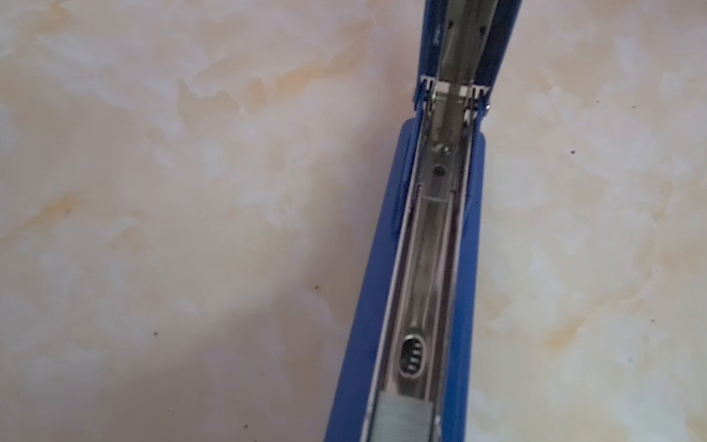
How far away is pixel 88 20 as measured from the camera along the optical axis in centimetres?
18.6

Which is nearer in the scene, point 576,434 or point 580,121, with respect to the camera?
point 576,434

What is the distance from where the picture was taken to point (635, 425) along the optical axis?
15.1 cm

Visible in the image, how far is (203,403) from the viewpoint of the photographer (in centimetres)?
14.8

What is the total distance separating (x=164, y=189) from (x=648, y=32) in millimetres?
212

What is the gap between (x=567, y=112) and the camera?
7.29 inches

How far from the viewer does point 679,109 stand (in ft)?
0.618

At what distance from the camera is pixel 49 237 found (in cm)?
16.2

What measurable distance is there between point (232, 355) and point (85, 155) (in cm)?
8.6

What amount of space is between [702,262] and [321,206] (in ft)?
0.490

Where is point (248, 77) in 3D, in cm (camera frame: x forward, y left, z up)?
(18.2, 4.0, 5.1)

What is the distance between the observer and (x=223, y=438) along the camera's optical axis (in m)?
0.145

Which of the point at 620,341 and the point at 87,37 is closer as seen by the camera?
the point at 620,341

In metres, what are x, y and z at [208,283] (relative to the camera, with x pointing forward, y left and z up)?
(0.159, 0.049, -0.020)

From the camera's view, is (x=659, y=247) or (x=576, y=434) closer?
(x=576, y=434)

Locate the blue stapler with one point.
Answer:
(363,333)

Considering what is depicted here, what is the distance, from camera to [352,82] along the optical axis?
0.604ft

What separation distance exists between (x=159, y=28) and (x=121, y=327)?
10.8 cm
